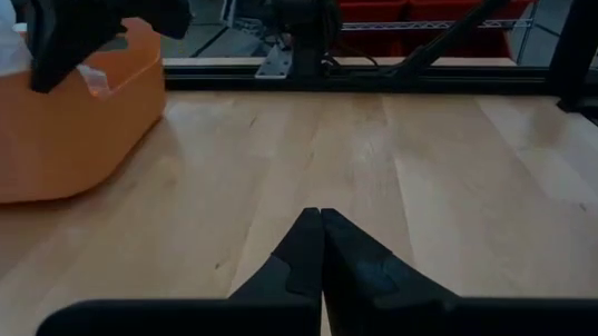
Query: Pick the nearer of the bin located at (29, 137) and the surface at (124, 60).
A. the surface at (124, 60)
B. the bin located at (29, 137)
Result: B.
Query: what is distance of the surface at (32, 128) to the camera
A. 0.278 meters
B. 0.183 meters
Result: A.
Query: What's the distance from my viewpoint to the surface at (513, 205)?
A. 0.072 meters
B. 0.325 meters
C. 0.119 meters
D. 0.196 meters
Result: B.
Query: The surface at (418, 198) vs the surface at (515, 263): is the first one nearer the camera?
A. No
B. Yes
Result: A.
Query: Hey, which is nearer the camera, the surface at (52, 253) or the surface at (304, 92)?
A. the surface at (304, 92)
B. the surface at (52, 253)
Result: B.
